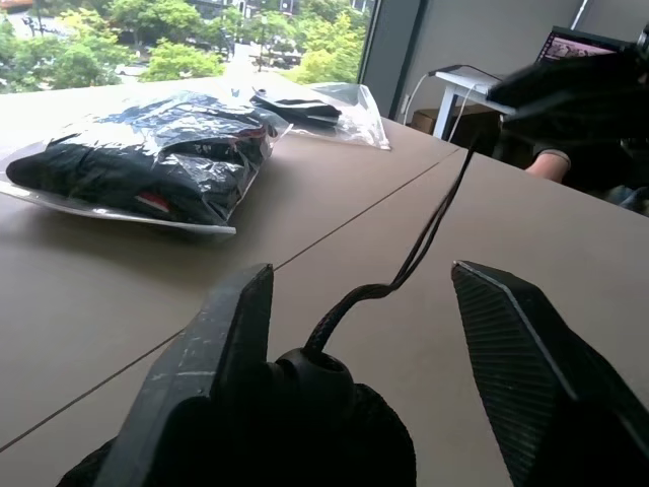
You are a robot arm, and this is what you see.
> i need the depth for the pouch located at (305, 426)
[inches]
approx. 3 in
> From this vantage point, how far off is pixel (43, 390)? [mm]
approx. 163 mm
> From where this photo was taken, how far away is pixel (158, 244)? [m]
approx. 0.26 m
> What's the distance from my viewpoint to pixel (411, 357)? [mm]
approx. 217 mm
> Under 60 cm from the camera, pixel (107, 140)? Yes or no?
yes
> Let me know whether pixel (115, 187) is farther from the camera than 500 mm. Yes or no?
no
